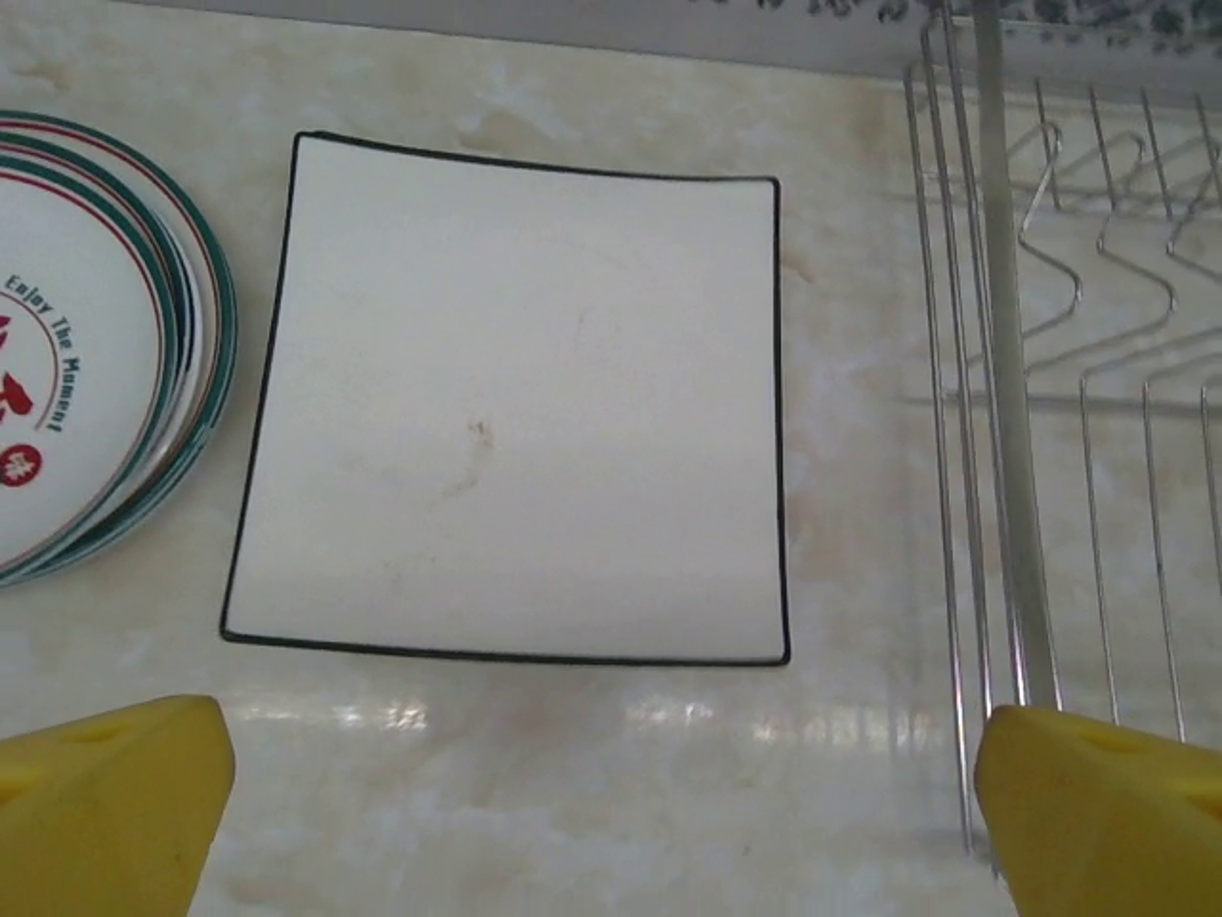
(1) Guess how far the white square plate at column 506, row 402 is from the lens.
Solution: approx. 33 cm
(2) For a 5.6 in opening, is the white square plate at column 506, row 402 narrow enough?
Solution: no
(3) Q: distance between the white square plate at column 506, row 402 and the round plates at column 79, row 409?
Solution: approx. 17 cm
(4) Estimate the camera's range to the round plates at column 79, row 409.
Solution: approx. 29 cm
